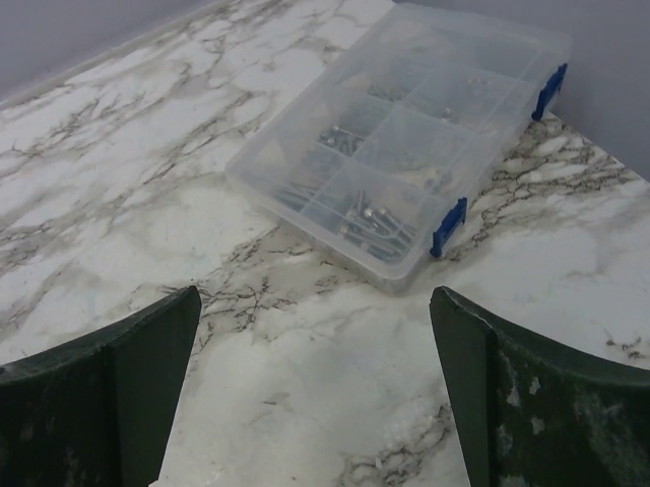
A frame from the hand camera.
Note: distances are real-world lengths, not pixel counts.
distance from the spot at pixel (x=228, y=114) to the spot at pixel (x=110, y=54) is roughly 23 cm
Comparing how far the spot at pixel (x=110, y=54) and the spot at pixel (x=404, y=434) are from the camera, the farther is the spot at pixel (x=110, y=54).
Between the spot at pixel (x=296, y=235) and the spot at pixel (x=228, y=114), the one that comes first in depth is the spot at pixel (x=296, y=235).
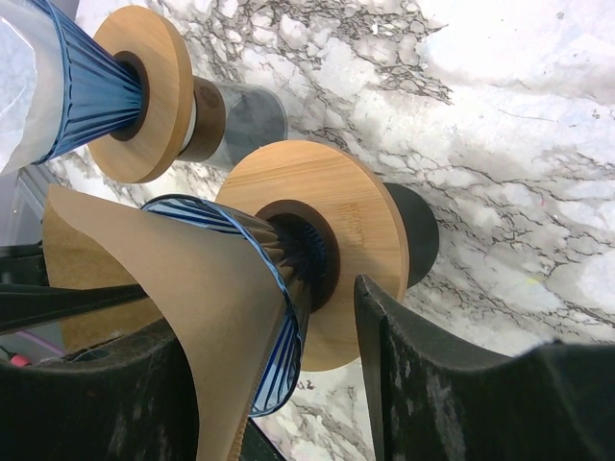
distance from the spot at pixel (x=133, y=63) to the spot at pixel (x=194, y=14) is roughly 21 cm
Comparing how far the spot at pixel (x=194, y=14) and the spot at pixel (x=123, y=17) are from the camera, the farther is the spot at pixel (x=194, y=14).
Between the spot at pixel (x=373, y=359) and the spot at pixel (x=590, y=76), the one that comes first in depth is the spot at pixel (x=373, y=359).
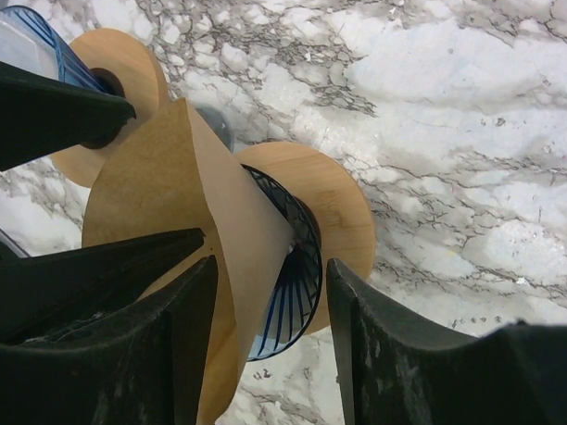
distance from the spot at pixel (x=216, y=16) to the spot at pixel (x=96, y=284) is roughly 37 cm
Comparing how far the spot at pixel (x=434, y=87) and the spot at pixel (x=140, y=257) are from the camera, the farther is the spot at pixel (x=434, y=87).
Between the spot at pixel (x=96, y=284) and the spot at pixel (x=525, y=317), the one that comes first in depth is the spot at pixel (x=96, y=284).
